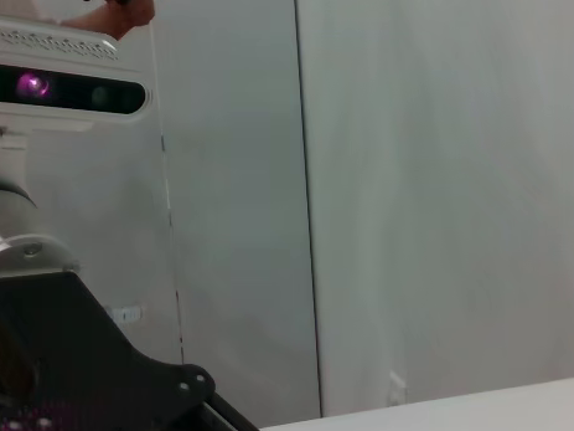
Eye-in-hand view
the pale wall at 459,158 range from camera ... 109cm
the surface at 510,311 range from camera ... 102cm
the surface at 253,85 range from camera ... 153cm
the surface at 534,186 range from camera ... 95cm
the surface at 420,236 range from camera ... 121cm
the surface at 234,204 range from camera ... 154cm
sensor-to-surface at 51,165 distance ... 146cm
